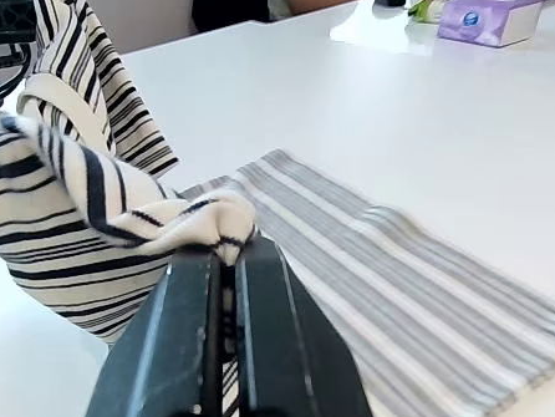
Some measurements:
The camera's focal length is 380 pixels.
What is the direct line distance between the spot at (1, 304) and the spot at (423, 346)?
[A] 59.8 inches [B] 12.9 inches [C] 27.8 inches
B
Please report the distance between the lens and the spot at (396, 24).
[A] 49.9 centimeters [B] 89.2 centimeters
B
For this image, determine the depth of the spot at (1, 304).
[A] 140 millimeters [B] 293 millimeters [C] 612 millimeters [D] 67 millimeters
B
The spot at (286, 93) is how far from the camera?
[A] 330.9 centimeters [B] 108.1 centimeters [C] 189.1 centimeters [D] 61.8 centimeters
D
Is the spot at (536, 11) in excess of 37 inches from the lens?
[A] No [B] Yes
A
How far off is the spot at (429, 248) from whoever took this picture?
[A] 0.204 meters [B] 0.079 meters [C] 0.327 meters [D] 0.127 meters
C
